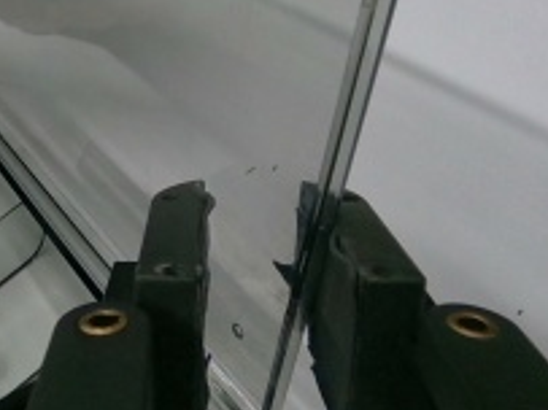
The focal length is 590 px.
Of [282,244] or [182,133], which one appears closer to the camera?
[282,244]

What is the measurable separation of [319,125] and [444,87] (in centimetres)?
15.4

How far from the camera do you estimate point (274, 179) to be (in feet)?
0.297

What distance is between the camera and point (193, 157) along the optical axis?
11.2 centimetres

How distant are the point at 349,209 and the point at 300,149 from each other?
0.54 inches

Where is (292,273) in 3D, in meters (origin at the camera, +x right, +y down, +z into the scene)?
(0.003, 0.011, 0.092)

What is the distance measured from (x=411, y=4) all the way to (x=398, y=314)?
0.204 meters

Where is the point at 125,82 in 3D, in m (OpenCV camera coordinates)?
(-0.035, -0.029, 0.134)

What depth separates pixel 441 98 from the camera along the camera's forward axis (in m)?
0.219

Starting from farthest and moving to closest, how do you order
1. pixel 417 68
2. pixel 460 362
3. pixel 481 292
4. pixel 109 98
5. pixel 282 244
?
1. pixel 417 68
2. pixel 481 292
3. pixel 109 98
4. pixel 282 244
5. pixel 460 362

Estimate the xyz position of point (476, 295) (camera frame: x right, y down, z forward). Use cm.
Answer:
(5.6, 2.5, 17.4)

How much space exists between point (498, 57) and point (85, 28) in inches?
5.98

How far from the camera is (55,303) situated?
19.4cm

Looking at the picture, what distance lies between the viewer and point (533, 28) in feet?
0.757

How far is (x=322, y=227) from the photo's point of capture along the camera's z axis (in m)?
0.087

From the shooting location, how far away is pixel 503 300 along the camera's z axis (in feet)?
0.566

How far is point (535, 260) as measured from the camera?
178 millimetres

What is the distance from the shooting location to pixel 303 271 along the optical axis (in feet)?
0.297

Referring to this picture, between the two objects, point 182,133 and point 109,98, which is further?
point 109,98

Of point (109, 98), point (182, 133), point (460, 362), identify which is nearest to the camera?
point (460, 362)

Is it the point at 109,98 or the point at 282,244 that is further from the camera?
the point at 109,98

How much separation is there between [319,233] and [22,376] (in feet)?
0.448
